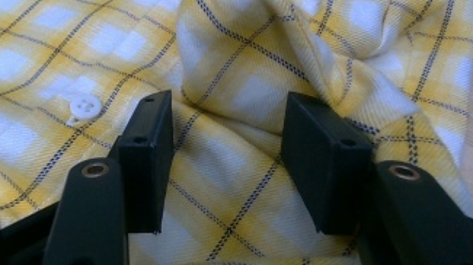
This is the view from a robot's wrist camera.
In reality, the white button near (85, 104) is 11 mm wide.
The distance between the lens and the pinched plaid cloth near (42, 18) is 138 mm.
